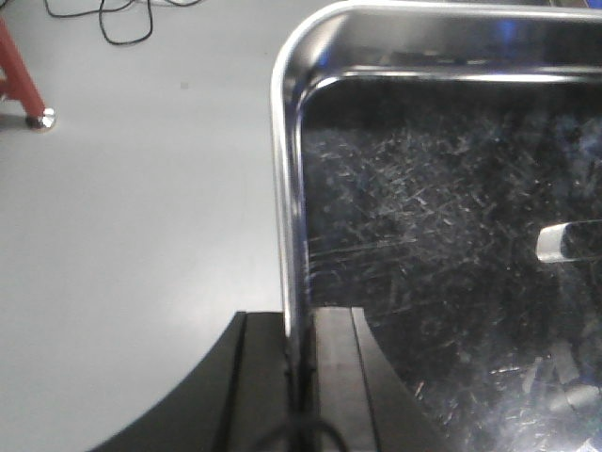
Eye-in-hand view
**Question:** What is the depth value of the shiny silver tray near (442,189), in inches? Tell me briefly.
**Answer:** Somewhere near 8.9 inches.

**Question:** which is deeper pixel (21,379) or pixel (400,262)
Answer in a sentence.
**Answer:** The more distant is pixel (21,379).

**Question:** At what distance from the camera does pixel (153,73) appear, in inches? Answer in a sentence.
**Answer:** I'd say 60.9 inches.

